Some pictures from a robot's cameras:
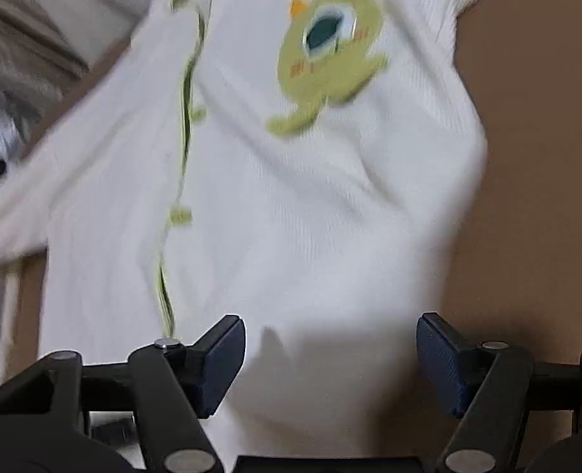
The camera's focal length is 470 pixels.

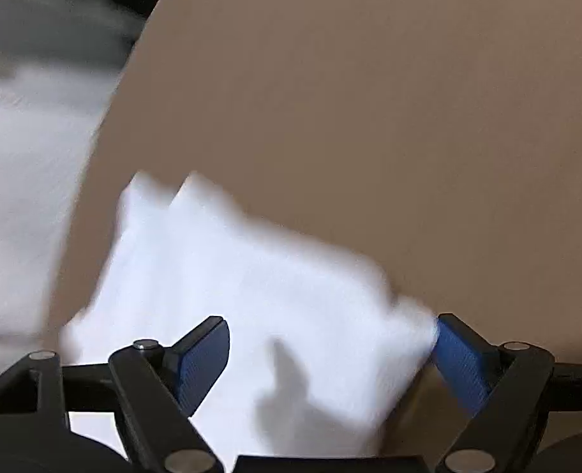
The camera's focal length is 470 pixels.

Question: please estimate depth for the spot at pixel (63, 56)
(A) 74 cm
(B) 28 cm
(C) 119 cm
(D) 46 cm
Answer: (A)

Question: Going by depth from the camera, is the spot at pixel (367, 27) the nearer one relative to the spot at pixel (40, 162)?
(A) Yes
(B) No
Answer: (A)

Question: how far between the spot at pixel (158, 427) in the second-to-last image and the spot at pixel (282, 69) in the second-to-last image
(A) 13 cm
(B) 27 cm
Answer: (B)

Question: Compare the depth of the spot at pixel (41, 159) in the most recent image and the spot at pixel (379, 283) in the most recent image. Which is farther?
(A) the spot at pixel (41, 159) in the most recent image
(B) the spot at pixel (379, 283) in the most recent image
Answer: (A)

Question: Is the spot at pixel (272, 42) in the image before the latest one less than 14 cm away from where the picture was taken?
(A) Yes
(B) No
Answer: (B)

